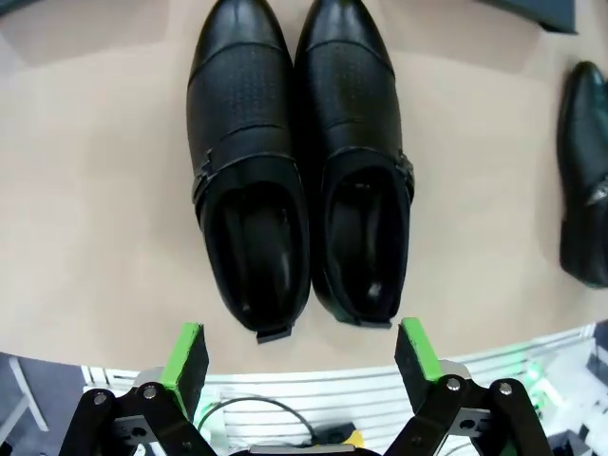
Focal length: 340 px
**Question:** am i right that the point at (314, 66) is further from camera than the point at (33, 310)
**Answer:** No.

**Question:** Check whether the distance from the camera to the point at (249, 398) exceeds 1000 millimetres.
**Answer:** No.

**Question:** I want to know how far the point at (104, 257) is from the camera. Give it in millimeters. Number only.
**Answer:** 284

